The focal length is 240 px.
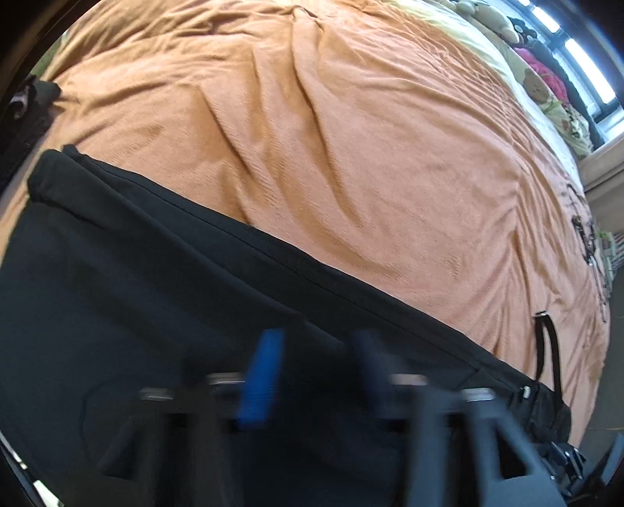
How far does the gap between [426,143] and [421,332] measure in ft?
0.555

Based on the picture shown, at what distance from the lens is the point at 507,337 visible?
0.162 metres

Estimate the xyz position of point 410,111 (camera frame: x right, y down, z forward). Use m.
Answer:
(0.099, -0.162, 0.190)

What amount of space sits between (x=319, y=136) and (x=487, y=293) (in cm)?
18.5

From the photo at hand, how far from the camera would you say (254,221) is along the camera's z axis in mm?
128

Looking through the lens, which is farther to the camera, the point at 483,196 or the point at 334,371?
the point at 483,196

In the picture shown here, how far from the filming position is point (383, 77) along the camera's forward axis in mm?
191

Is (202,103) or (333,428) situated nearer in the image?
(333,428)

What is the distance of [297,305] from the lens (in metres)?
0.131

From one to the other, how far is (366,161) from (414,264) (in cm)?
8.2

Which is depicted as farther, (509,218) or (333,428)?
(509,218)

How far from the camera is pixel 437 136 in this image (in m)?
0.192

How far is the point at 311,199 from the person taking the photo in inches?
5.56

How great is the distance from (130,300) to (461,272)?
0.230 meters

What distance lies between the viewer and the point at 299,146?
0.487 ft

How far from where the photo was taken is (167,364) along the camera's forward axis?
0.373 feet

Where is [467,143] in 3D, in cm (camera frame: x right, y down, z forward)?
(17.4, -14.4, 20.2)
